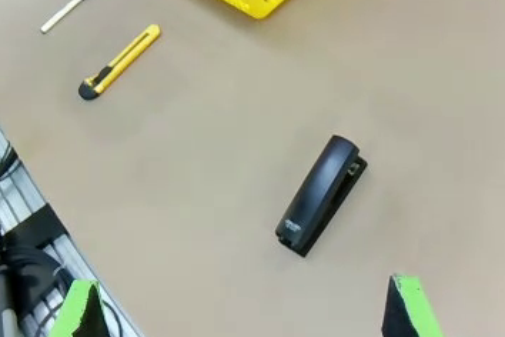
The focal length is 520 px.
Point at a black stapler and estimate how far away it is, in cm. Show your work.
Location: (340, 166)
Edges: (286, 246), (353, 145)
Size in pixels = sqrt((353 - 286)^2 + (246 - 145)^2) = 121 px
Physical size: about 11.6 cm
Depth = focal length * physical size / size in pixels = 520 * 11.6 / 121 = 49.9 cm
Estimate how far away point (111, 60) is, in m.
0.724
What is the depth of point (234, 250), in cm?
52.4
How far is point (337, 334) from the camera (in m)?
0.449
